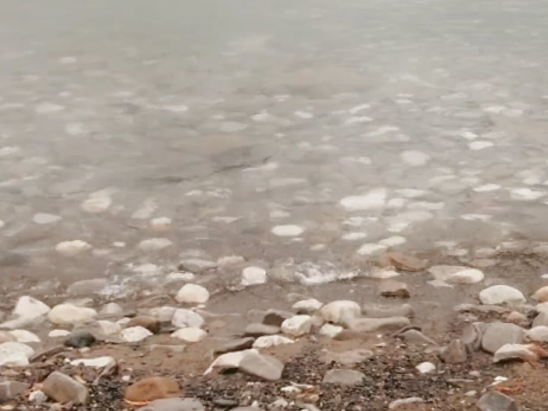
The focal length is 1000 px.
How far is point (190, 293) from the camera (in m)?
3.74
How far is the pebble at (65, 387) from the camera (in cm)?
289.1
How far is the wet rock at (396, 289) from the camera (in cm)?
372.5
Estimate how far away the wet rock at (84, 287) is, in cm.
385.4
